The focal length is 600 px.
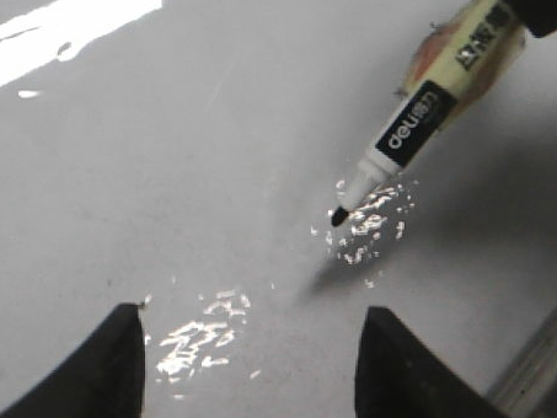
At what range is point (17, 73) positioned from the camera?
0.711 feet

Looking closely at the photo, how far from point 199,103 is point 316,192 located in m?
0.060

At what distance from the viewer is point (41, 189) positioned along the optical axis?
211mm

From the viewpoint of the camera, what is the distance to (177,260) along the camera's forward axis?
224 mm

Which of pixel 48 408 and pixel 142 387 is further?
pixel 142 387

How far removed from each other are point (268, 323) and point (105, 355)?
14.4 cm

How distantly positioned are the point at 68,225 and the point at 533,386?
7.90 inches

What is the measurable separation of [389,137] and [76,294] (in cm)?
11.9

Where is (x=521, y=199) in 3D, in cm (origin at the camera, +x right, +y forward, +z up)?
(11.5, 29.4, 0.5)

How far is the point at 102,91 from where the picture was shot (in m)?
0.227

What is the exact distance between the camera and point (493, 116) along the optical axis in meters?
0.299

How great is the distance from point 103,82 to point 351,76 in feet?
0.359

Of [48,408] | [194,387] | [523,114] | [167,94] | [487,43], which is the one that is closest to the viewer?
[48,408]

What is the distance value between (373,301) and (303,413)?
0.052m

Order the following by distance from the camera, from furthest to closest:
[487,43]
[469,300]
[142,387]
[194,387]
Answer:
[469,300]
[194,387]
[487,43]
[142,387]

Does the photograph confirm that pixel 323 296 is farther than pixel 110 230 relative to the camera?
Yes

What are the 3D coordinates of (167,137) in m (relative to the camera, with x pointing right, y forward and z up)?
(-0.043, 0.233, 0.028)

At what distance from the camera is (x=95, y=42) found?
9.06 inches

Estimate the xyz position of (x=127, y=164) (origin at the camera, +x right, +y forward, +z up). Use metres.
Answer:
(-0.057, 0.225, 0.017)

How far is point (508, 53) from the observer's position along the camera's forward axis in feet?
0.659

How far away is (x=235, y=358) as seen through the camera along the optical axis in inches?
8.81

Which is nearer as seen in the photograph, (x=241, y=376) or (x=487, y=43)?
(x=487, y=43)

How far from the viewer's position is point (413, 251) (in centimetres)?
26.3
